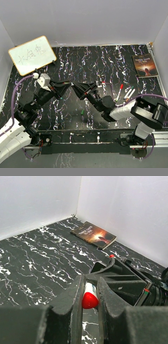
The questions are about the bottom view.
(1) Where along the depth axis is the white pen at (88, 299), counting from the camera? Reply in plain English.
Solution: 11.1 centimeters from the camera.
